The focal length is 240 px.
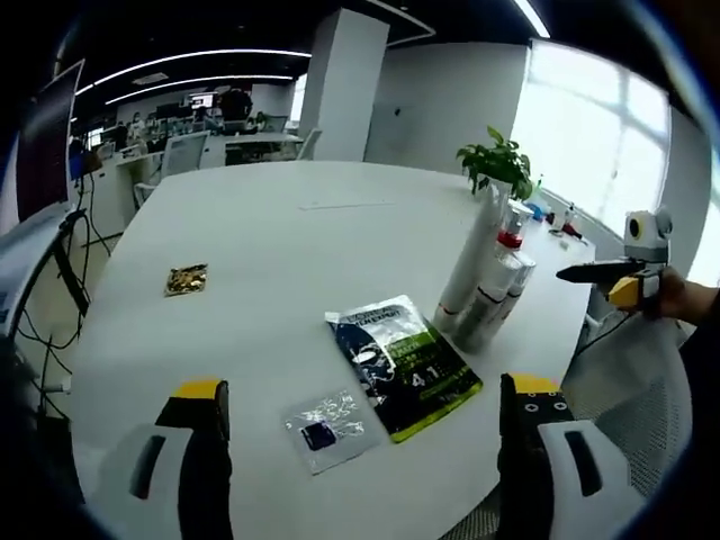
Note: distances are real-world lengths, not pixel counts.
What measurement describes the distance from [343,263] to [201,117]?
189.62 inches

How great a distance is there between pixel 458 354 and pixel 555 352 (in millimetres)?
194

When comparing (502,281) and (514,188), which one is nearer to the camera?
(502,281)

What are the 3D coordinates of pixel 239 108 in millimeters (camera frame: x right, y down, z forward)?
(-2233, -2864, 3078)

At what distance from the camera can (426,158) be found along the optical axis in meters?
2.863

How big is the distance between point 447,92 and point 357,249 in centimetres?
312.2

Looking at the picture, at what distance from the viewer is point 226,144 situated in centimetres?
178.0

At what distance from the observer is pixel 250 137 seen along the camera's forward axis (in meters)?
2.123

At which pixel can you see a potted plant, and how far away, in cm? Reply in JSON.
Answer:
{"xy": [495, 163], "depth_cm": 83.2}

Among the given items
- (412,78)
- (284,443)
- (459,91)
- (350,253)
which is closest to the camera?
(284,443)

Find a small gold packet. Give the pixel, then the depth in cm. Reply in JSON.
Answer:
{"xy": [186, 279], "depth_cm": 27.0}

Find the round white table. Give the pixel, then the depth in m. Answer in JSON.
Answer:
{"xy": [281, 236], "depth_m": 0.407}

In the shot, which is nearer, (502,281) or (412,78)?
(502,281)

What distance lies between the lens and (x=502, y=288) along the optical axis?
206mm

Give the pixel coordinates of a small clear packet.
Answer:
[329,425]

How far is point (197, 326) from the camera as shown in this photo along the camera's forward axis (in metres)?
0.217

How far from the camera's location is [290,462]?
0.134m

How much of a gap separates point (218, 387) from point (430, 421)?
18.2 centimetres

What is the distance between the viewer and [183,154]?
1141mm

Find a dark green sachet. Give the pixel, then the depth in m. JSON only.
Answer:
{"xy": [403, 362], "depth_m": 0.231}

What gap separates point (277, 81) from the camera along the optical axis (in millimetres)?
3995

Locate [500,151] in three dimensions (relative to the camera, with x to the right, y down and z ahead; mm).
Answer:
(596, -520, 830)
